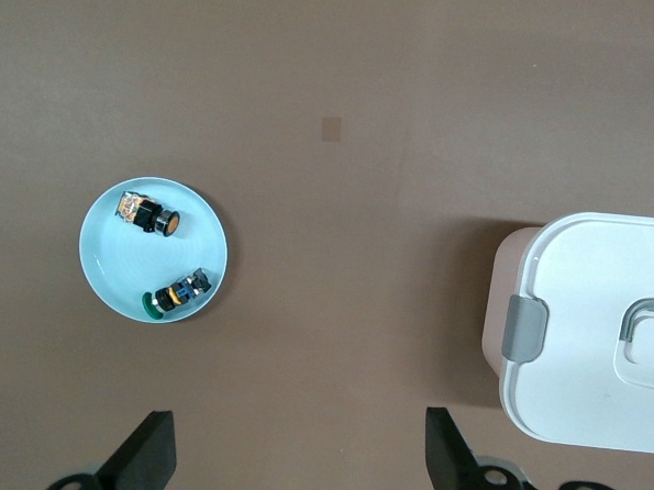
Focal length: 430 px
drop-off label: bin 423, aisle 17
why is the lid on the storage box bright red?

the lid isn't red, it's white.

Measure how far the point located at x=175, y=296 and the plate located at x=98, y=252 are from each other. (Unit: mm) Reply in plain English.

From the point located at x=175, y=296 to the plate located at x=98, y=252 it is 127 mm.

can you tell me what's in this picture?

a light blue plate holding two small button-like parts sits on a brown surface, with a lidded storage box on the right and dark gripper fingers along the bottom edge.

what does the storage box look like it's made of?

it looks like plastic.

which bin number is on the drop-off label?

it's bin 423.

